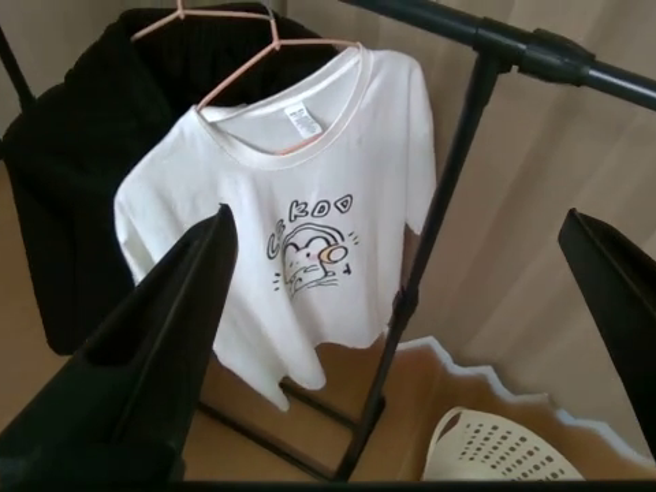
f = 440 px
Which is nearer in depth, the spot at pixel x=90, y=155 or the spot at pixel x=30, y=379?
spot at pixel x=90, y=155

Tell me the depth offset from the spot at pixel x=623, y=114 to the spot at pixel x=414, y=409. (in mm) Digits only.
687

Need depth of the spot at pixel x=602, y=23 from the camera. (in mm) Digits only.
577

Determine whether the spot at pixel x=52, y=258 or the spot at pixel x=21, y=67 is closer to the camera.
spot at pixel x=52, y=258

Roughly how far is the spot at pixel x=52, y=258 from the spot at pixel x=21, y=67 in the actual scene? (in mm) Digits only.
769

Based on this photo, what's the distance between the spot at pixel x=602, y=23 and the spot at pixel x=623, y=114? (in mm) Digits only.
157

